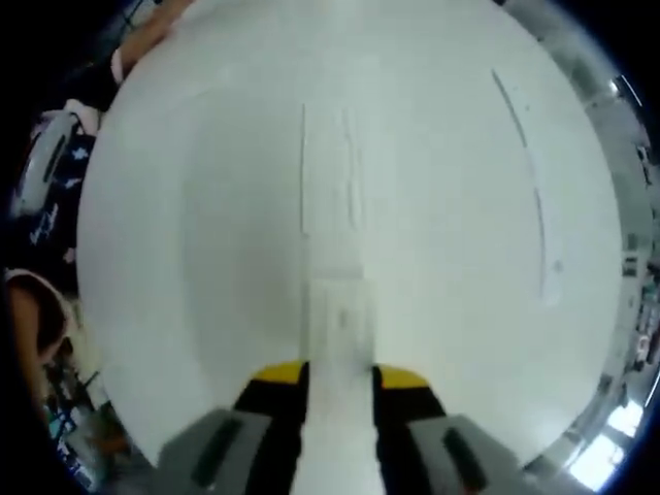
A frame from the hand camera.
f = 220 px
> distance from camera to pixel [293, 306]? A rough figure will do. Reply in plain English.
Pixel [293, 306] has a depth from the camera of 5 inches.
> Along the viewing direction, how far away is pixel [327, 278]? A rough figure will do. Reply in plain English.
Pixel [327, 278] appears at a camera distance of 5 inches.
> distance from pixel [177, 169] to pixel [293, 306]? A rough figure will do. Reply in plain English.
Pixel [293, 306] lies at a distance from pixel [177, 169] of about 5 inches.
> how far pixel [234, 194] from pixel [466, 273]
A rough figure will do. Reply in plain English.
Pixel [234, 194] and pixel [466, 273] sit about 7 inches from each other.
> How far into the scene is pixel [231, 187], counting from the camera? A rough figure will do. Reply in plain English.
The camera is separated from pixel [231, 187] by 5 inches.
